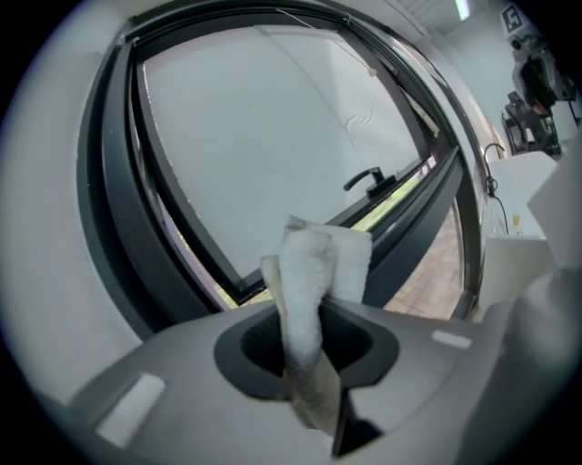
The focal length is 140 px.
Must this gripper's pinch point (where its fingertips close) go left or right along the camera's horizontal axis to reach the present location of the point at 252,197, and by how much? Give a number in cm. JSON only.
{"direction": "left", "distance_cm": 8.4}

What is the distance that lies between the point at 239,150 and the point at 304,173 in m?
0.131

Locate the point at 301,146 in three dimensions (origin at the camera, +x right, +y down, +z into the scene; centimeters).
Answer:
(1.3, -17.1, 25.8)

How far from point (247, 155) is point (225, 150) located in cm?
4.2

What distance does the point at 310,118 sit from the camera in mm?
260

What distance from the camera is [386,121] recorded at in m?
0.341

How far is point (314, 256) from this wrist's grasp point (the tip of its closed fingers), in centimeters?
4.0

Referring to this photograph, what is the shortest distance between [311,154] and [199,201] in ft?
0.765

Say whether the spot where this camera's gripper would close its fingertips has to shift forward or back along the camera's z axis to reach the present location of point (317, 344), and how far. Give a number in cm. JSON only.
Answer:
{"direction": "back", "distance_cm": 3.0}

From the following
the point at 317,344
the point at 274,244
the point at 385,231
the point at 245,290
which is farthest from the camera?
the point at 274,244

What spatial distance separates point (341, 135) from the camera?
28.7 centimetres

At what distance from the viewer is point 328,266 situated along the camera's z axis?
0.094 m

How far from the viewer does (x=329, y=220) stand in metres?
0.281

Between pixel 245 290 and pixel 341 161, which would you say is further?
pixel 341 161

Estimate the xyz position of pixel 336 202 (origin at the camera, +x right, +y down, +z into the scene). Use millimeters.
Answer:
(88, -59, 285)

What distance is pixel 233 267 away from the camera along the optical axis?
0.225 metres

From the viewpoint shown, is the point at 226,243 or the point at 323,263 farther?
the point at 226,243

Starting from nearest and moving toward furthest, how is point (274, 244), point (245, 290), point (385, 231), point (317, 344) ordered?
point (317, 344) → point (385, 231) → point (245, 290) → point (274, 244)

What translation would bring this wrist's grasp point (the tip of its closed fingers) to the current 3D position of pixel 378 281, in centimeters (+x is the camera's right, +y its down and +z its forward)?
(8.4, 0.3, 2.1)

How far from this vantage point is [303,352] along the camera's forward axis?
0.249 ft

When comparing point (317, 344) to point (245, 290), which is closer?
point (317, 344)

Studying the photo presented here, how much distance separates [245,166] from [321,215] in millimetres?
173

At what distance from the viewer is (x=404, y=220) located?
14.9 centimetres

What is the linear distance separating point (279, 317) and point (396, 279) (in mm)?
149

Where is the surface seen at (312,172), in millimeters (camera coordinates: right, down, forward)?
(36, -118, 267)

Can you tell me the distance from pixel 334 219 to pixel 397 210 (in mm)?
125

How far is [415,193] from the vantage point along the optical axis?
0.182 metres
